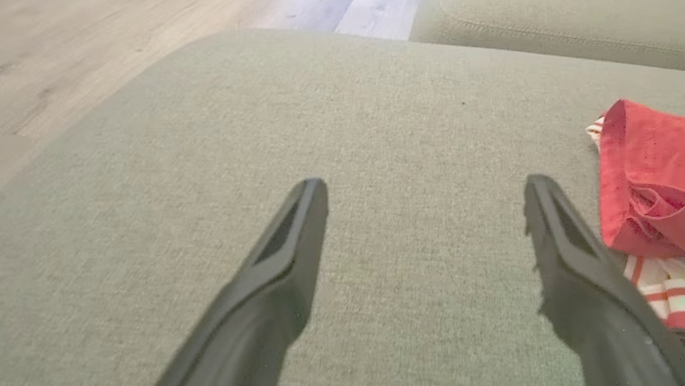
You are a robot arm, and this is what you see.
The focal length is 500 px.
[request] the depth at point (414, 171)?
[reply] 312 mm
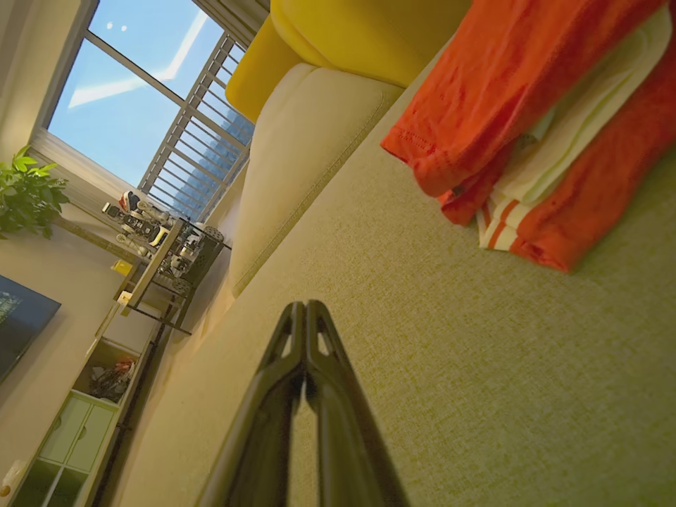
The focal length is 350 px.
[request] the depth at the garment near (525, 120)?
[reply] 164 mm
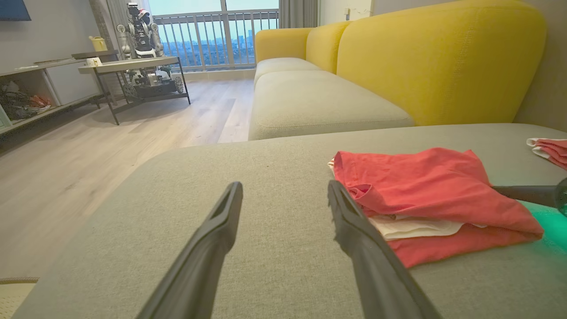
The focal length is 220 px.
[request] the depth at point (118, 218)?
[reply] 302 mm
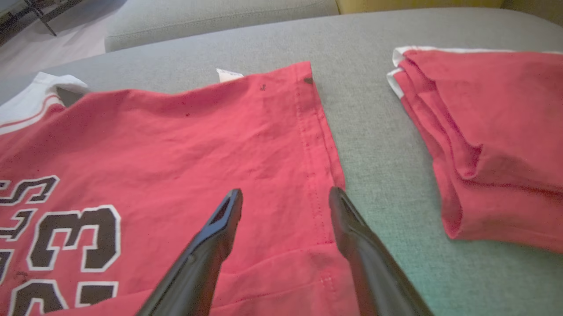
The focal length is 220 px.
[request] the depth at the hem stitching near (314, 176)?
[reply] 146 mm
